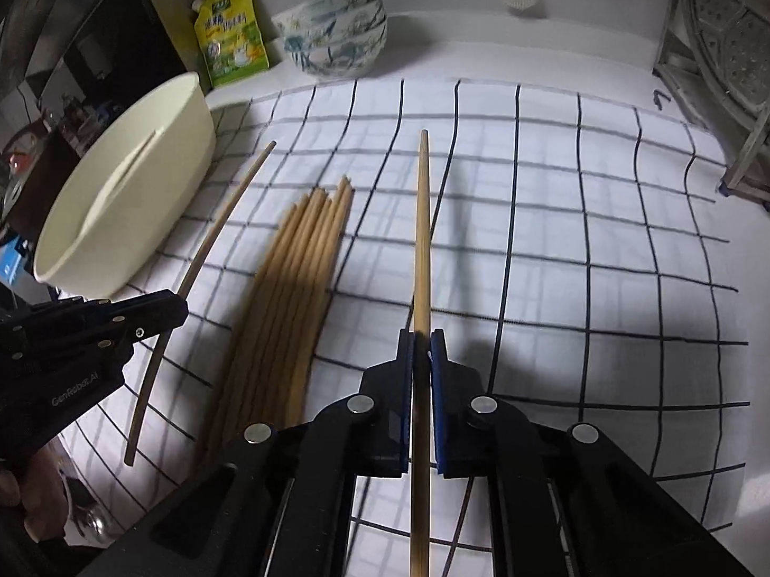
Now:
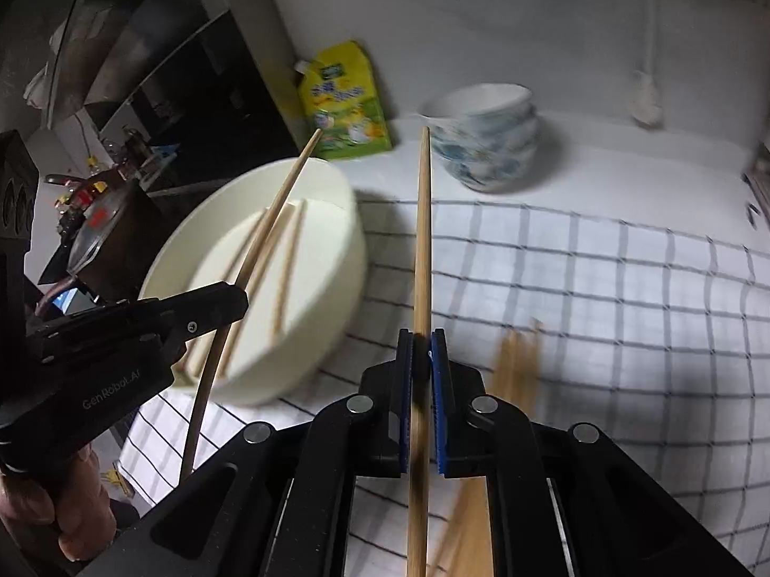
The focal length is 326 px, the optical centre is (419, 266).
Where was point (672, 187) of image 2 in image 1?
[551, 67]
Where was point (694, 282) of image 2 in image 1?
[556, 136]
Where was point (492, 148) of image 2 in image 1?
[327, 33]
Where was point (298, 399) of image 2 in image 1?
[143, 282]
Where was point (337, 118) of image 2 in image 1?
[224, 45]
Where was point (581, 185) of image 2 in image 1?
[439, 67]
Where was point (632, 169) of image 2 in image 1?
[505, 54]
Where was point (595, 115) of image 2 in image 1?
[465, 8]
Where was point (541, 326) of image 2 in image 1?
[351, 182]
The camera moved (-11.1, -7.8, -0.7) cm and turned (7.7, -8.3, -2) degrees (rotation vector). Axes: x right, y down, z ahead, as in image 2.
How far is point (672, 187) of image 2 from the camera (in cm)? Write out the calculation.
Match in image 1: (551, 67)
Lens distortion: too large to triangulate
Depth ~ 29.6 cm
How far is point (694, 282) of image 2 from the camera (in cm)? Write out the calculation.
Match in image 1: (556, 136)
Lens distortion: too large to triangulate
Depth ~ 21.3 cm
